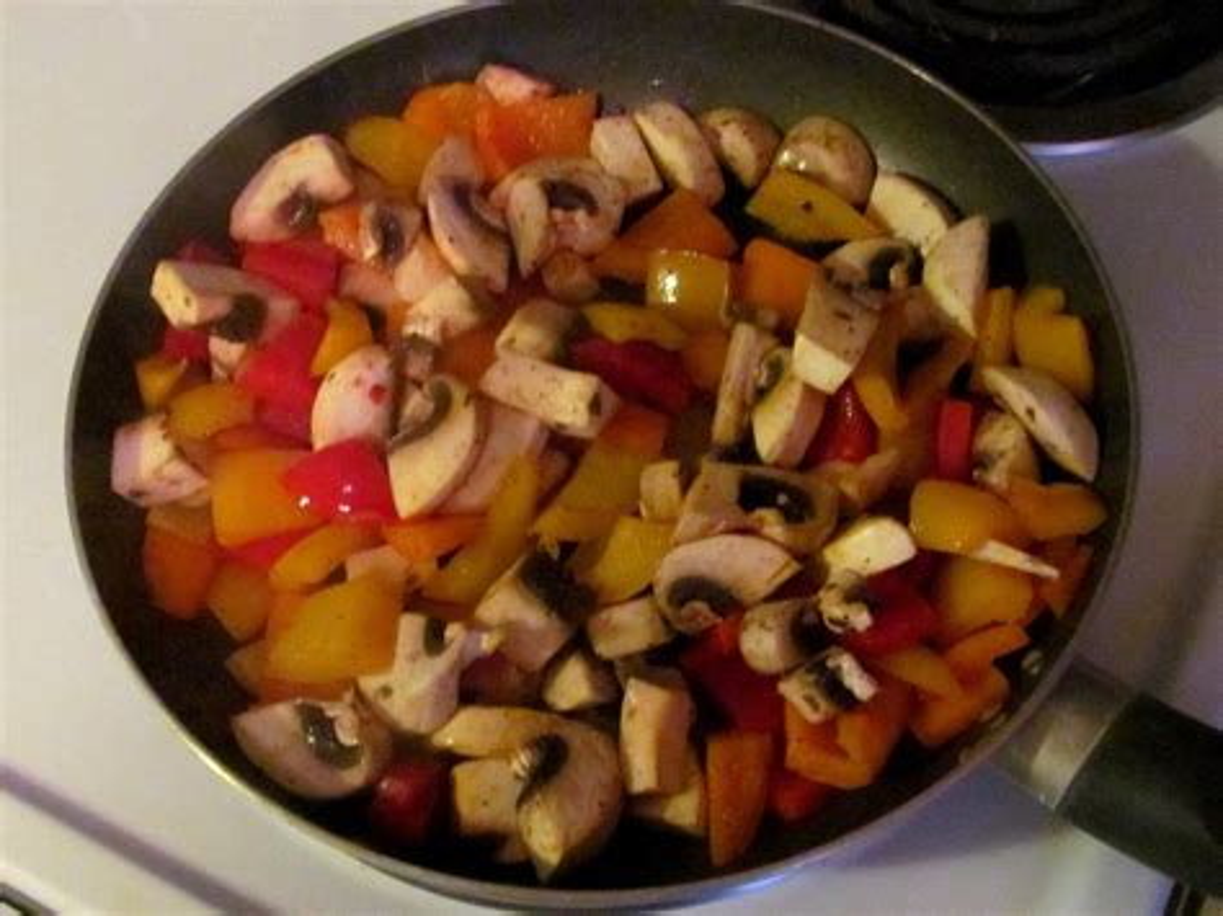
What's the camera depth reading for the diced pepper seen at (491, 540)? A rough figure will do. 64 centimeters
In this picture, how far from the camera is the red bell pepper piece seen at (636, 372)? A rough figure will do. 66 centimeters
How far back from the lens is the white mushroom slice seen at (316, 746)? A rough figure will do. 61 centimeters
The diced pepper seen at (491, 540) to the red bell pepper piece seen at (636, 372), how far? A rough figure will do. 6 centimeters
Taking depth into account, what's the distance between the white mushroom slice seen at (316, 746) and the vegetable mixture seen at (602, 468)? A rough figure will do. 11 centimeters
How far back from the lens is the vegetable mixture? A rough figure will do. 65 centimeters
